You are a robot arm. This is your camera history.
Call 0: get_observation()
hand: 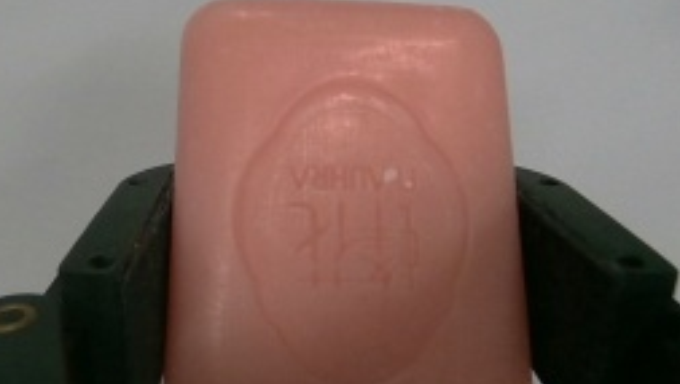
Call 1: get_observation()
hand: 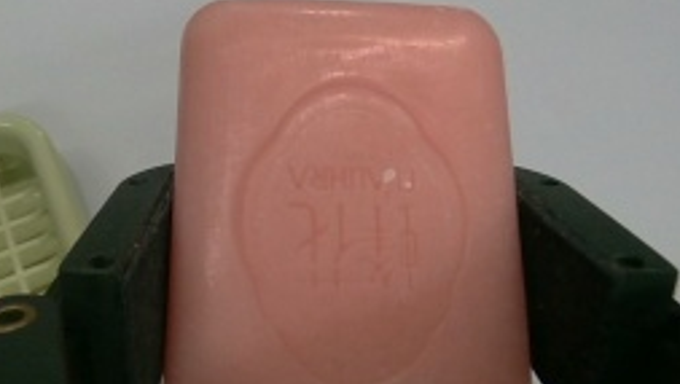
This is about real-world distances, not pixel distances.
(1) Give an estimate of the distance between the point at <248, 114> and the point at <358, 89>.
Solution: 1.5 cm
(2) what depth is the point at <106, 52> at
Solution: 24.8 cm
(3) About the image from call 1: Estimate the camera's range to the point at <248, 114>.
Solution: 7.5 cm
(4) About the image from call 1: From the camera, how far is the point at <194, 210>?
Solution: 7.4 cm
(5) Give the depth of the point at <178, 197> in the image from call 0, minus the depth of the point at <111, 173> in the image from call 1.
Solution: -14.7 cm
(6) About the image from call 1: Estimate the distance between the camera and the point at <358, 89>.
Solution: 7.8 cm
